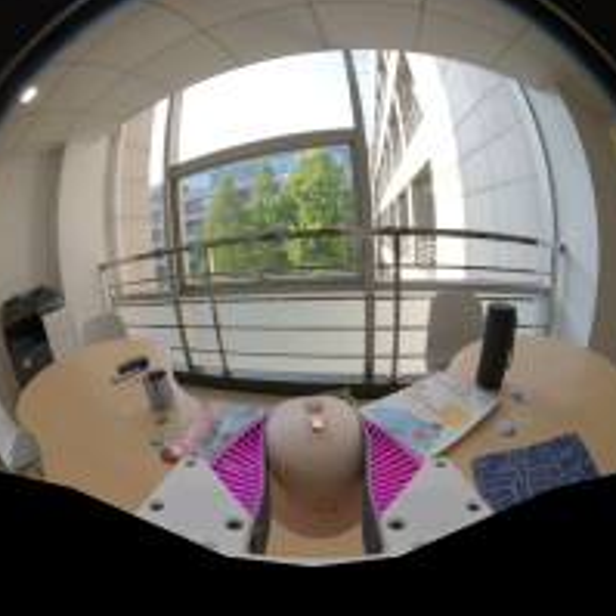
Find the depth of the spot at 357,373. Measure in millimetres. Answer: 1908 mm.
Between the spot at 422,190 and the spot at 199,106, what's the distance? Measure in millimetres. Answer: 2059 mm.
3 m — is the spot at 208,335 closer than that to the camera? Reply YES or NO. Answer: YES.
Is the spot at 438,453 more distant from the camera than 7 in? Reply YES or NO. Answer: YES.
